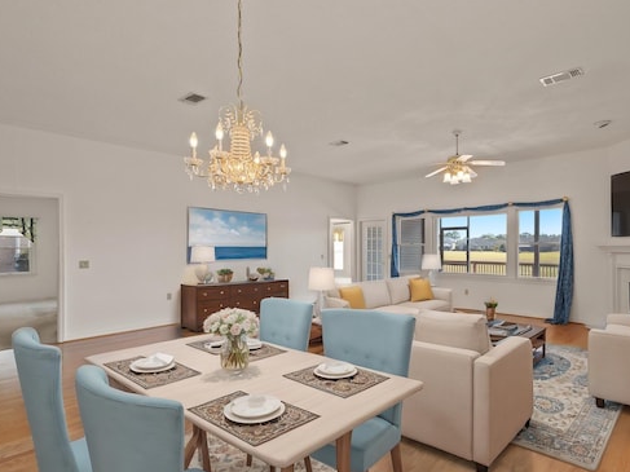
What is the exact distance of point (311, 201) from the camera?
8.52 metres

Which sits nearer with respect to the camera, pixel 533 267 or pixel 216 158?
pixel 216 158

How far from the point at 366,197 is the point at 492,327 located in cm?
537

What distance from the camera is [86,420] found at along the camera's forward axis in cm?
116

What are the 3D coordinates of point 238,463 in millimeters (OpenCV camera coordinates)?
(-471, 1437, 2462)

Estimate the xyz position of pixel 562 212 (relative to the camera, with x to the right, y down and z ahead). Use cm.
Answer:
(423, -40, 617)

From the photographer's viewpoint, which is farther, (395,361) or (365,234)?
(365,234)

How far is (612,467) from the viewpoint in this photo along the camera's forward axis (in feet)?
7.08

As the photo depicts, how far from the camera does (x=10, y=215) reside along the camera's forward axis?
9340mm

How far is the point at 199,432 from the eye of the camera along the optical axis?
2.17m

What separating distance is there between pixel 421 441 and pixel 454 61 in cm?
292

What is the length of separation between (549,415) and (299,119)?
392cm

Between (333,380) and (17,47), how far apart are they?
3.48m

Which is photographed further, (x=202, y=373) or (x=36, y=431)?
(x=202, y=373)

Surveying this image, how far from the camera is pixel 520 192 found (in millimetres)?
6647

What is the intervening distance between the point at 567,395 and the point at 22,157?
22.1 feet

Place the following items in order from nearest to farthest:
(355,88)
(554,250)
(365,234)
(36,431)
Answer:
(36,431)
(355,88)
(554,250)
(365,234)

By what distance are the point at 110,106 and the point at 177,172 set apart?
2.17 m

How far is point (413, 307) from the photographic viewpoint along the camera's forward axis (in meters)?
5.69

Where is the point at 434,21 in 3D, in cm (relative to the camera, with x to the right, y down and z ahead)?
(82, -147, 258)

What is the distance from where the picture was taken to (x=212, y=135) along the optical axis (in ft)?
17.5

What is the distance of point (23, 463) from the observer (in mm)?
2588

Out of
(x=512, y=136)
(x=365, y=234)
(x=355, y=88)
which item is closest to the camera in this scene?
(x=355, y=88)
